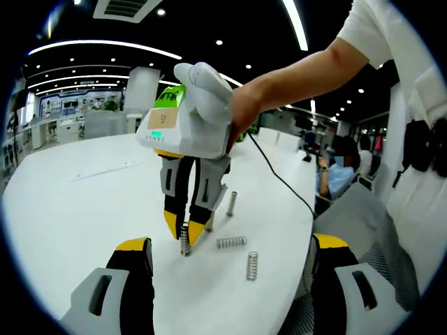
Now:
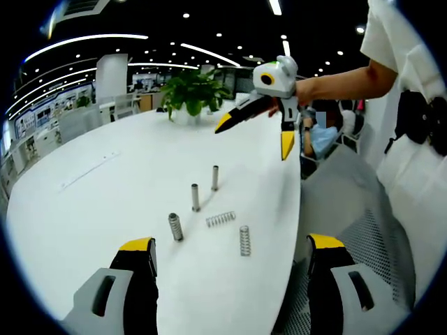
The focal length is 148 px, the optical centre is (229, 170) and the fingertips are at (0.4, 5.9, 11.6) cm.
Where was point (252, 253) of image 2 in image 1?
[258, 278]
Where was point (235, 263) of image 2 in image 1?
[240, 286]
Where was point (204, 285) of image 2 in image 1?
[205, 301]
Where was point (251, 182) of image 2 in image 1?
[265, 212]
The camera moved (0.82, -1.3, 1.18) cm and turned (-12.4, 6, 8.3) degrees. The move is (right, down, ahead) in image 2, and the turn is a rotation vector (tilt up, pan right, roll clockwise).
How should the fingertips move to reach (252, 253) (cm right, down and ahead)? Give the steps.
Match in image 1: (258, 278)
Lens distortion: too large to triangulate
Estimated depth ≈ 20.7 cm
Right of the camera ≈ 3.7 cm
Down from the camera ≈ 13.2 cm
Offset = (right, down, depth) - fingertips = (3.7, 13.2, 20.7) - (0.4, 5.9, 11.6) = (3.3, 7.3, 9.1) cm
Between the fingers? no
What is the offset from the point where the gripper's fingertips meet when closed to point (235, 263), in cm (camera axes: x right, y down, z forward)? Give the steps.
Match in image 1: (240, 286)
Lens distortion: too large to triangulate
Estimated depth ≈ 19.0 cm
Right of the camera ≈ 0.9 cm
Down from the camera ≈ 14.0 cm
Offset = (right, down, depth) - fingertips = (0.9, 14.0, 19.0) - (0.4, 5.9, 11.6) = (0.5, 8.1, 7.4) cm
Between the fingers? no
